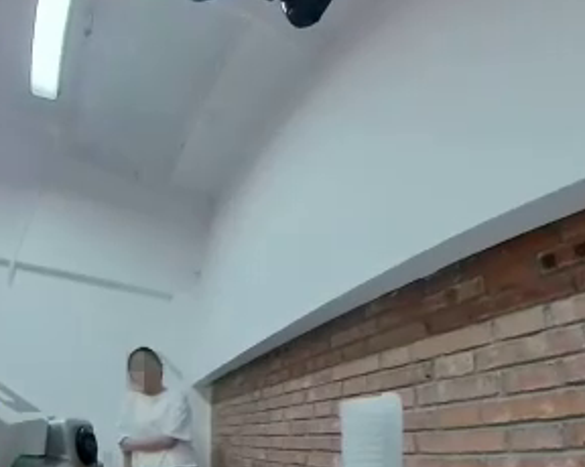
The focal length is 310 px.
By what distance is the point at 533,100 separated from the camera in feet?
1.69

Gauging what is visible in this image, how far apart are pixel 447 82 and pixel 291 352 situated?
3.520ft

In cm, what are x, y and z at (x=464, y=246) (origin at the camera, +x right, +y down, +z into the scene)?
(34.4, 0.9, 57.9)

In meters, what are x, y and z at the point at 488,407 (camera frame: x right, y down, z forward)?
(0.371, 0.320, 0.443)

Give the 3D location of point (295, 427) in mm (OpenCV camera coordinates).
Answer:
(-27, 702, 1010)

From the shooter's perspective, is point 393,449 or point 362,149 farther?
point 362,149

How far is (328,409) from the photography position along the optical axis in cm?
88.2

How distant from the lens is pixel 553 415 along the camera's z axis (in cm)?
32.8

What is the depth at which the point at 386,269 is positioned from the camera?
26.94 inches

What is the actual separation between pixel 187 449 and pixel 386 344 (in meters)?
1.29

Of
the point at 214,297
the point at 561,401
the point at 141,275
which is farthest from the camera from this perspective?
the point at 141,275

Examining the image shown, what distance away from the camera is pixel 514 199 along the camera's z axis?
1.514 feet

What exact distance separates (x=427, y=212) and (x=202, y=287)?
212.1 centimetres

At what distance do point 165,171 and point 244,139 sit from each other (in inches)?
32.79

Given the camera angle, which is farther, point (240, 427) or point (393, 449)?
point (240, 427)

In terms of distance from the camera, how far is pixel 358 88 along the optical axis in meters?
1.24

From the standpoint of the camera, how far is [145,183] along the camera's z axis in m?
3.02

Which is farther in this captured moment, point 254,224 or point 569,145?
point 254,224

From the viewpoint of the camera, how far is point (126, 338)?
7.280ft

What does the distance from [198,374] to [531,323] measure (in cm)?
199.7

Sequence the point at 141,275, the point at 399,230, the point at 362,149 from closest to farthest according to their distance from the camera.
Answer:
the point at 399,230
the point at 362,149
the point at 141,275

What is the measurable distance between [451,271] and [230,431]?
1.57m

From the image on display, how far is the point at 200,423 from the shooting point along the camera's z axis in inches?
76.32
